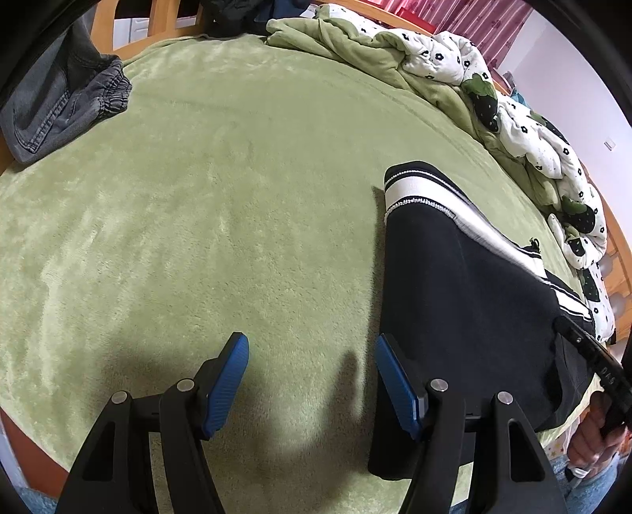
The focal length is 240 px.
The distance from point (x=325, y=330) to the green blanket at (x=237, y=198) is 11.4 cm.
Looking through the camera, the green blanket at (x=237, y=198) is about 17.0 cm away.
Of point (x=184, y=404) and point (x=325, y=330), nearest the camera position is point (x=184, y=404).
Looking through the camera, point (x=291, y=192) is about 18.7 cm away.
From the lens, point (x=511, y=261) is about 19.1 cm away.
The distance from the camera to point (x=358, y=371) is 13.5 cm.
